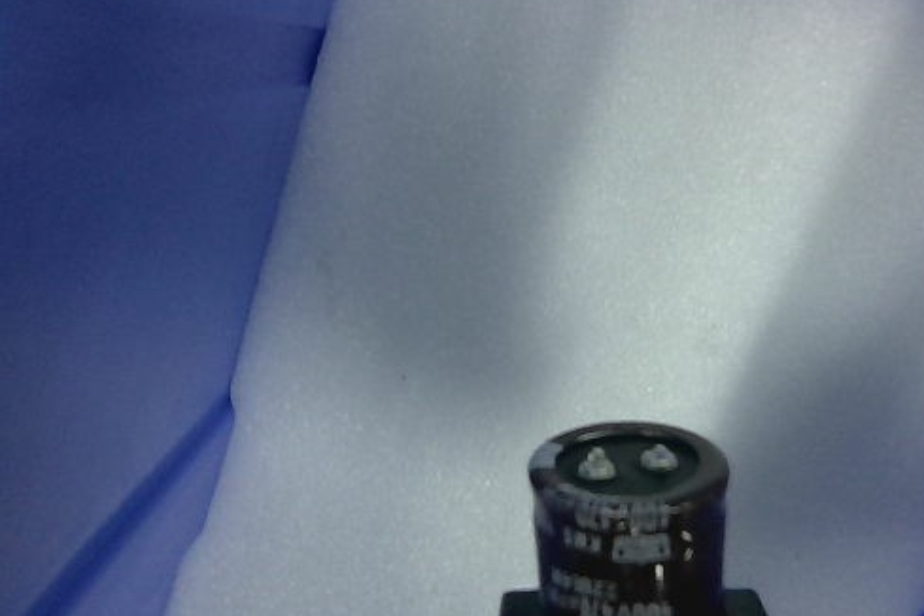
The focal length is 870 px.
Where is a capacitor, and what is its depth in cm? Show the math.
Position in the image: (628, 492)
Edge pixels: (541, 598), (720, 598)
Span in the image = 720 - 541 = 179 px
Real span ≈ 2.9 cm
Depth = focal length × real span / span in the image = 870 × 2.9 / 179 = 14.1 cm
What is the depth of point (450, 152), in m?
0.223
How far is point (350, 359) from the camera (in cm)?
23.8
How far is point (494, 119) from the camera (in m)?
0.221
